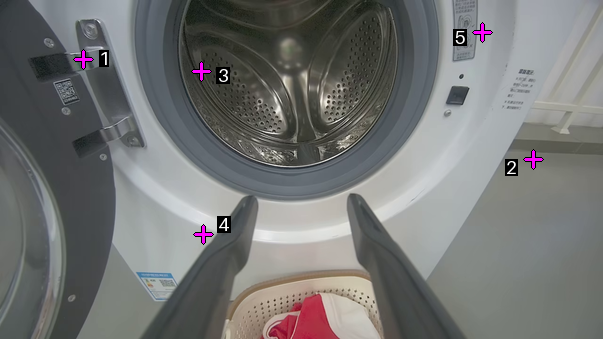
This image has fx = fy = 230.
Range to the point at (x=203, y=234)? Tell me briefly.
Close to 375 millimetres.
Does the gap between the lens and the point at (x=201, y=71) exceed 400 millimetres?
Yes.
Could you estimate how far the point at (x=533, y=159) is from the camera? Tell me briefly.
Looks like 1075 millimetres.
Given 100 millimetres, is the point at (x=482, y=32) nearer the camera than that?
No.
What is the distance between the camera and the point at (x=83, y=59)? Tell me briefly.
About 219 millimetres.
